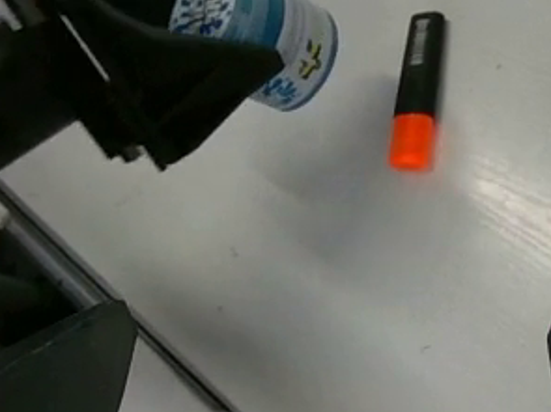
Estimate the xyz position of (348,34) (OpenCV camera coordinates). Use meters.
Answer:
(0.052, -0.121, 0.517)

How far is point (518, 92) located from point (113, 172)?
34.3 centimetres

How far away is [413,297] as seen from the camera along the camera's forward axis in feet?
1.437

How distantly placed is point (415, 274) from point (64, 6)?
0.811 ft

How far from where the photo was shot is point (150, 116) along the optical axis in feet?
1.158

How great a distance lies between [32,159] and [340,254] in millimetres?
347

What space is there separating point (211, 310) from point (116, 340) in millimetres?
384

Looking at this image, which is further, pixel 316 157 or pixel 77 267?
pixel 77 267

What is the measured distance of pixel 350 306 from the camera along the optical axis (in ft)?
1.518

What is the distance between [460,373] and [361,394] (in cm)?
6.6

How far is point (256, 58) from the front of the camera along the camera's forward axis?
1.216ft

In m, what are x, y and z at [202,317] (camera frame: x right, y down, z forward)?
(-0.051, 0.080, 0.532)

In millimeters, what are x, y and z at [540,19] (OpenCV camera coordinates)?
(161, -114, 433)

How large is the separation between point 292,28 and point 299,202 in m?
0.148

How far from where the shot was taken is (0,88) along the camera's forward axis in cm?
33.4

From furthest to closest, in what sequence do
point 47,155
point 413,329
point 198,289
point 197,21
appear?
point 47,155, point 198,289, point 413,329, point 197,21

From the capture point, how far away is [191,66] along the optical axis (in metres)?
0.354

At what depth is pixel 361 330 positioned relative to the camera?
0.453 meters

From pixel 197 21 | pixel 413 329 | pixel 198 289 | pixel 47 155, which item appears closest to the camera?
pixel 197 21

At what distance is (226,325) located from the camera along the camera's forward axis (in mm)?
517

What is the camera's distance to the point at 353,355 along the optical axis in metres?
0.452

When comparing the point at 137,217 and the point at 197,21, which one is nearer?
the point at 197,21

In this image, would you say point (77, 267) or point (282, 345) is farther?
point (77, 267)
